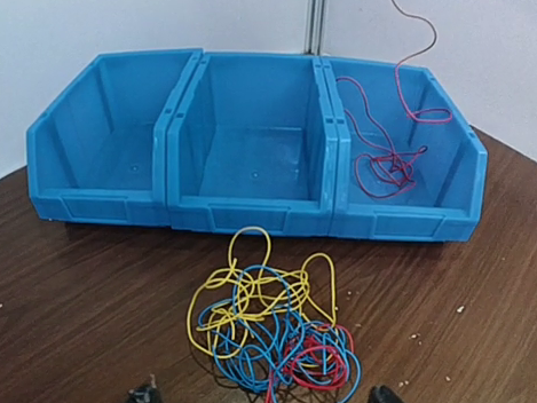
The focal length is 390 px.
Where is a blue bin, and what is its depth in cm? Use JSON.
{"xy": [252, 139], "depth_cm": 52.3}
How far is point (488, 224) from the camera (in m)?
0.412
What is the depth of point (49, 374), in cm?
27.2
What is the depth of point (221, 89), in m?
0.502
